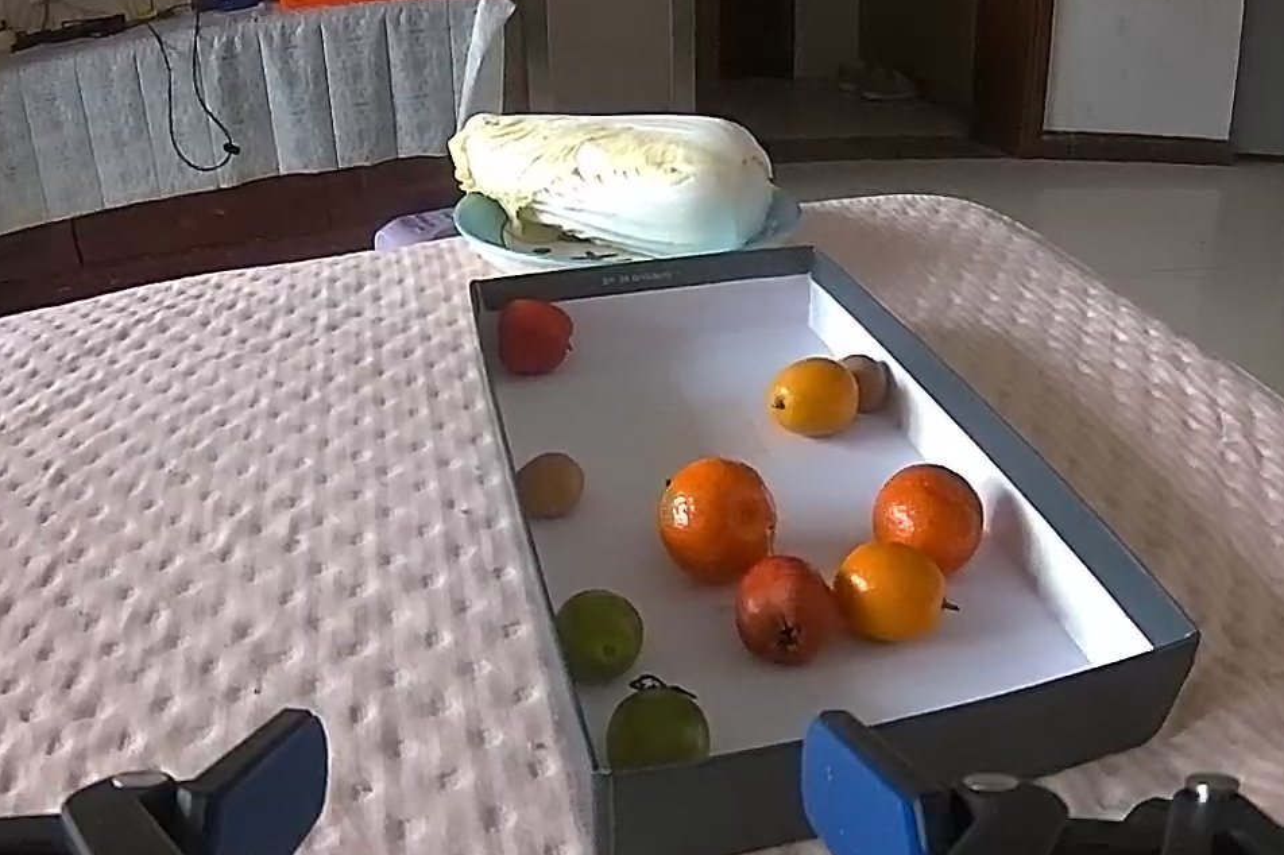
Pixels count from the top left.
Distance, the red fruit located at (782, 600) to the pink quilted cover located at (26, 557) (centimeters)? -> 29.4 centimeters
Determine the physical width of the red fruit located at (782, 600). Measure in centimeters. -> 3.2 centimeters
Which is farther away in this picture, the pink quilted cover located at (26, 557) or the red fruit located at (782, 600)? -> the pink quilted cover
